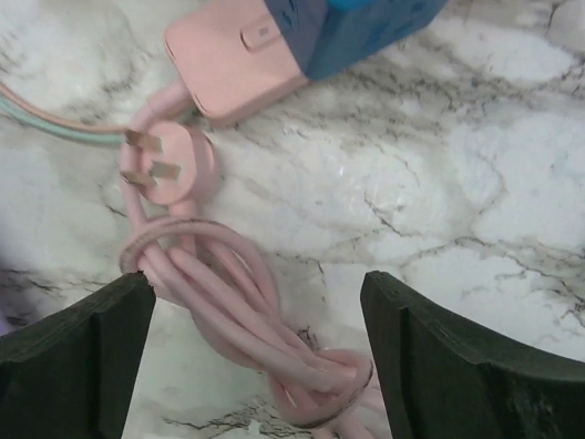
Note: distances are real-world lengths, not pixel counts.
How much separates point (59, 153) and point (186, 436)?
151 millimetres

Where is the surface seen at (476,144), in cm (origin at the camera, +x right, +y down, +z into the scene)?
(9.1, -3.7, 21.7)

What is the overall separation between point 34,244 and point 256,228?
0.353 ft

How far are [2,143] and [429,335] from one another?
211 mm

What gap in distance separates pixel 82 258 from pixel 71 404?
131 millimetres

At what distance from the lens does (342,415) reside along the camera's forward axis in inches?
6.43

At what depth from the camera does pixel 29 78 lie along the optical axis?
0.20 meters

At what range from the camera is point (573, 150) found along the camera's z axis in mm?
220

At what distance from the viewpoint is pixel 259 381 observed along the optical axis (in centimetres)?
21.1

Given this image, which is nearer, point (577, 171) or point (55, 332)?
point (55, 332)

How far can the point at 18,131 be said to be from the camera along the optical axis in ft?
0.67

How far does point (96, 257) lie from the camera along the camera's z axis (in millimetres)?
206

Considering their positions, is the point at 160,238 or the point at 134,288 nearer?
the point at 134,288

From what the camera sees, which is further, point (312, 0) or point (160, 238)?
point (160, 238)

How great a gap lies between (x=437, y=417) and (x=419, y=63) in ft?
0.58

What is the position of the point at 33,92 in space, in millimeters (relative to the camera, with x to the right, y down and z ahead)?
(-124, -61, 203)

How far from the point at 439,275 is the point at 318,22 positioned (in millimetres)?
136

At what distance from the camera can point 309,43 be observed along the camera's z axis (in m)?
0.15

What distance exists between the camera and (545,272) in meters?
0.22

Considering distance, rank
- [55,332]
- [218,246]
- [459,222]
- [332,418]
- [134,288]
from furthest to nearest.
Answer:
1. [459,222]
2. [218,246]
3. [332,418]
4. [134,288]
5. [55,332]

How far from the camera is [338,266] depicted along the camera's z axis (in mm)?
213

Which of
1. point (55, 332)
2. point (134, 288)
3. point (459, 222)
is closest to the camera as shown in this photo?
point (55, 332)

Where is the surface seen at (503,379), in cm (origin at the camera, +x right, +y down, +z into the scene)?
(3.0, 2.3, 6.2)
